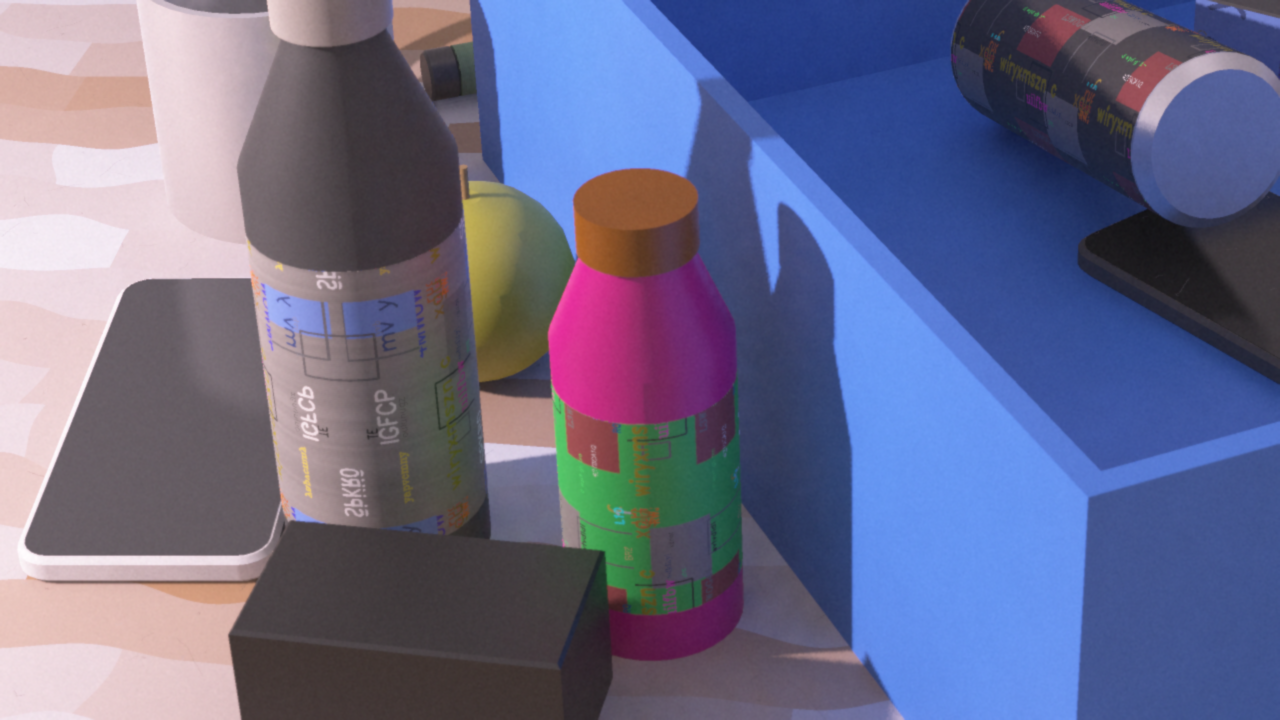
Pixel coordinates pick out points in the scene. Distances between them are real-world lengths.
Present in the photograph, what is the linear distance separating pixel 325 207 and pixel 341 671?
0.367 feet

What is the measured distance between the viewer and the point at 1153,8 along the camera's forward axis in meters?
1.018

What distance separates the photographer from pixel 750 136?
0.706 metres

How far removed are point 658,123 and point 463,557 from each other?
0.471 feet

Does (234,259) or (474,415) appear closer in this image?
(474,415)

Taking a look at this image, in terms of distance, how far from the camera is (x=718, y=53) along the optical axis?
958 mm

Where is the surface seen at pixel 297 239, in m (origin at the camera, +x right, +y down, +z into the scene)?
(-0.084, -0.029, 0.694)

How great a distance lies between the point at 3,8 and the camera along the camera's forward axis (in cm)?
106.8

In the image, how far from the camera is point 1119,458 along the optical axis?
0.785m

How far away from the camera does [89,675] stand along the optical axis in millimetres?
728

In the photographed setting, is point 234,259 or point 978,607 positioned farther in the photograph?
point 234,259

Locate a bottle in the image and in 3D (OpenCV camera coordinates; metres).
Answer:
(649, 416), at (0.002, 0.014, 0.683)

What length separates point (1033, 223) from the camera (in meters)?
0.895

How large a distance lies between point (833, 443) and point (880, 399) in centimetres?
3.9

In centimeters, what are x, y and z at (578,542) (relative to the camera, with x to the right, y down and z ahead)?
(-1.5, 4.6, 71.4)

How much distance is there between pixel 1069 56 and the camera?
2.834 feet

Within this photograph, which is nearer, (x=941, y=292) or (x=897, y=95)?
(x=941, y=292)

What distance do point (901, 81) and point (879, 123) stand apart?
3.2 cm
